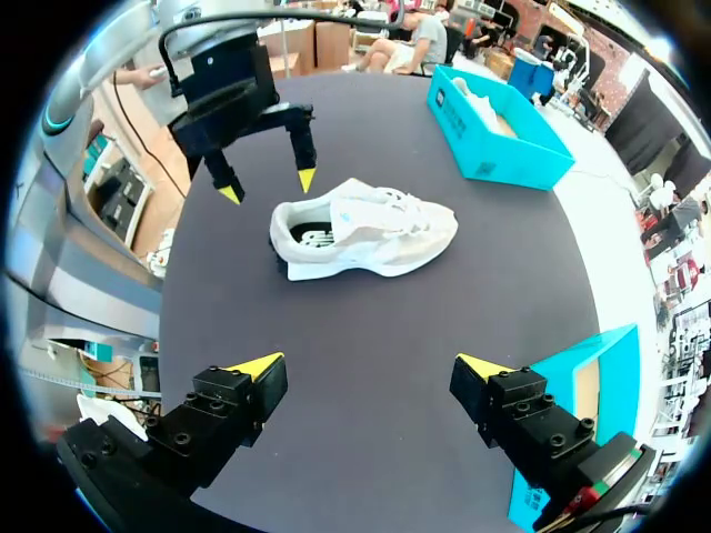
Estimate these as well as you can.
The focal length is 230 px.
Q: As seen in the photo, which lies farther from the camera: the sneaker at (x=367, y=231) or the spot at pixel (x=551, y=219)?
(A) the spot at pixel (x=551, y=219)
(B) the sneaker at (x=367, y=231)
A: A
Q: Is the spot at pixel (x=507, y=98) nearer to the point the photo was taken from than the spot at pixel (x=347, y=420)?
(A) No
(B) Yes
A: A
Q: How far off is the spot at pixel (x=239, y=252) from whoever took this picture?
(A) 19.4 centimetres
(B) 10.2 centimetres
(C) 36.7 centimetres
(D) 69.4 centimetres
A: C
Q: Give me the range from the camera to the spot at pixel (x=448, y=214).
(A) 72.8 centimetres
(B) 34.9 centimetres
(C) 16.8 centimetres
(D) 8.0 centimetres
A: B
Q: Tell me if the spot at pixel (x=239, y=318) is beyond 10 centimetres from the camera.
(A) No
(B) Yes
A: B
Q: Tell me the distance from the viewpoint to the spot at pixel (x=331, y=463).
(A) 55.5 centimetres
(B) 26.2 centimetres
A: B
